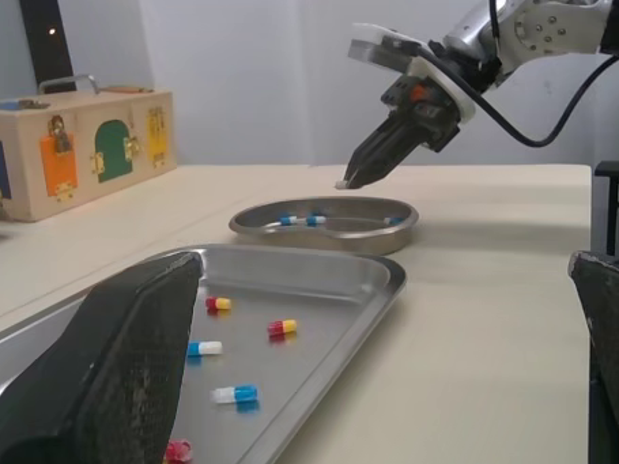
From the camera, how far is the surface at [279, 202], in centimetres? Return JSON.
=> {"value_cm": 55.1}
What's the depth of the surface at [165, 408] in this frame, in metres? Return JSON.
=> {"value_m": 0.083}
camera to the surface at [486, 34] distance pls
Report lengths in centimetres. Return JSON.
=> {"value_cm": 40.8}
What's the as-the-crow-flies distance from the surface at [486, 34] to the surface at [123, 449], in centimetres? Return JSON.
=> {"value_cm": 41.8}
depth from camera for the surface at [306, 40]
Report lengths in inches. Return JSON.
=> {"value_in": 37.7}
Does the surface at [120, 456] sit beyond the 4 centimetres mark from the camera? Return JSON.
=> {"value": true}
